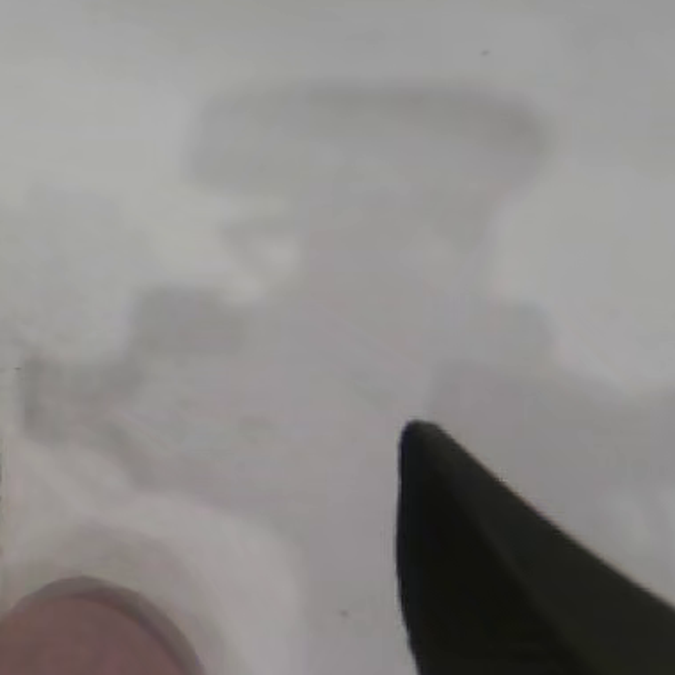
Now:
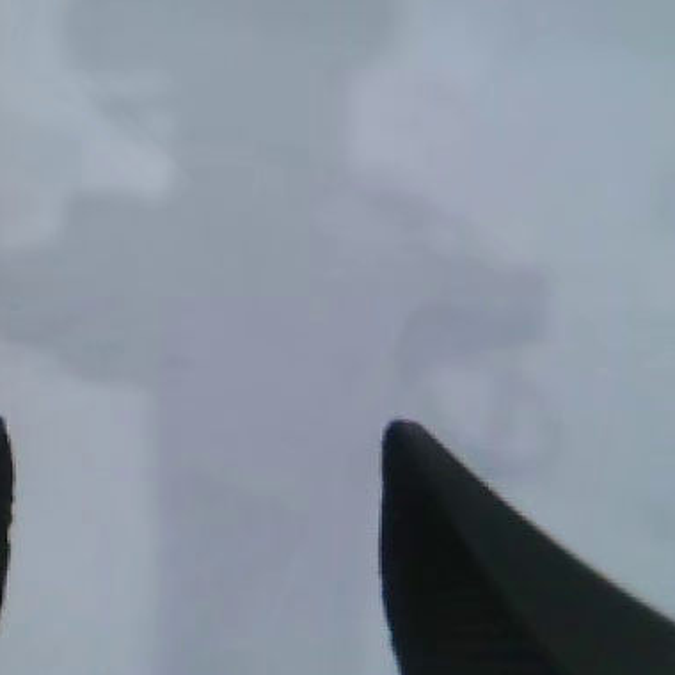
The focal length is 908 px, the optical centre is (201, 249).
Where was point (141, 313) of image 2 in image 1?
[214, 370]
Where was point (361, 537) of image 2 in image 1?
hidden
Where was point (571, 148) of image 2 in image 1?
out of view
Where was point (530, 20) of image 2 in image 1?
[639, 27]
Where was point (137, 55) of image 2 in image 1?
[204, 94]
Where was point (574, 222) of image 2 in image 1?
out of view
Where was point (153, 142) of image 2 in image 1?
[222, 184]
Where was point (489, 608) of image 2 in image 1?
on the gripper
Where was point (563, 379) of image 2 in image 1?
out of view
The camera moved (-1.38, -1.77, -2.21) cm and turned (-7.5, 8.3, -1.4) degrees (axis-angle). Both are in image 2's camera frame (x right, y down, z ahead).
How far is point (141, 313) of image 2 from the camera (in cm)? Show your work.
In image 1: (214, 370)
Lens distortion: small
With the camera's turn undone = (214, 370) rotated by (7.5, -8.3, 1.4) degrees = (81, 249)
Disparity in y = 249 - 313 = -64 px
Pixels from centre = 249 - 249 = 0 px
Depth = (focal length * move down - pixels from centre * move ahead) / disparity = (908 * (-1.77) - 0 * (-2.21)) / (-64) = (-1607.16 - 0) / (-64) = -1607.16 / (-64) = 25.1 cm
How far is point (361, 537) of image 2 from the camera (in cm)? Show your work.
In image 1: hidden, so can't triangulate
Estimated depth ~ 25.8 cm
